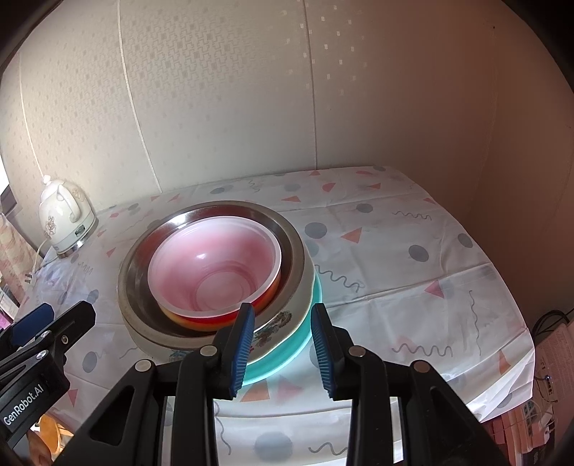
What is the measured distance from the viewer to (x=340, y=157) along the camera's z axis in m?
0.503

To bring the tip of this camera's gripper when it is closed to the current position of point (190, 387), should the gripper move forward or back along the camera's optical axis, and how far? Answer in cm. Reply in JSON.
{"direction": "back", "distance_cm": 7.3}

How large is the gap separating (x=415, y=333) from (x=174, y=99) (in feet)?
1.848

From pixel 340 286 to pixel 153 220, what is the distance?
368 mm

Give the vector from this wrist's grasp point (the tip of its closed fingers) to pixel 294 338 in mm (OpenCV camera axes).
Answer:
(9, 42, 57)

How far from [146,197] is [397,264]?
1.839 feet

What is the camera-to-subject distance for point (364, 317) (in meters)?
0.206

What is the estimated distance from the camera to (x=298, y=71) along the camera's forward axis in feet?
1.148

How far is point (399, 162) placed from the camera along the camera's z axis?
526 mm

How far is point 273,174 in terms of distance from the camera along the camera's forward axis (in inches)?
20.03

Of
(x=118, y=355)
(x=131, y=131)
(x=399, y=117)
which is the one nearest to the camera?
(x=118, y=355)

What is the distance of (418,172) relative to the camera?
1.813ft

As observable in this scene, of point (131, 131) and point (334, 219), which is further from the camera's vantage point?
point (131, 131)

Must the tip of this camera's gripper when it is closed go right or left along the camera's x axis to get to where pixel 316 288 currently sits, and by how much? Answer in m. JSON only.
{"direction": "right", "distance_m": 0.033}

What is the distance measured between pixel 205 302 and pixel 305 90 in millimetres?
451

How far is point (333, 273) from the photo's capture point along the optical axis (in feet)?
0.825

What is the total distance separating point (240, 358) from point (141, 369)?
0.132 feet

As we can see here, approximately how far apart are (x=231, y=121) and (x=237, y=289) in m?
0.375

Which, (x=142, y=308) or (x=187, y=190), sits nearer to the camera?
(x=142, y=308)

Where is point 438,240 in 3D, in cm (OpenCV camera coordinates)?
(23.2, -1.5, 27.0)

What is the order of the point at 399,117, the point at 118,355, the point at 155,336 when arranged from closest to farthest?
the point at 155,336 < the point at 118,355 < the point at 399,117

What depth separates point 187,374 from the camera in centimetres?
6.1

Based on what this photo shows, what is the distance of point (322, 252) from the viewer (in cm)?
27.7

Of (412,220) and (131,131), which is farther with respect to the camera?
(131,131)

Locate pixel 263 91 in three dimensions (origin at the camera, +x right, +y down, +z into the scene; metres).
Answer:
(-0.041, -0.332, 0.374)

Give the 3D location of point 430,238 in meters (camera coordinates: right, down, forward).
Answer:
(0.219, -0.018, 0.275)

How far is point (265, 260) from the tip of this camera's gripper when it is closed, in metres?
0.077
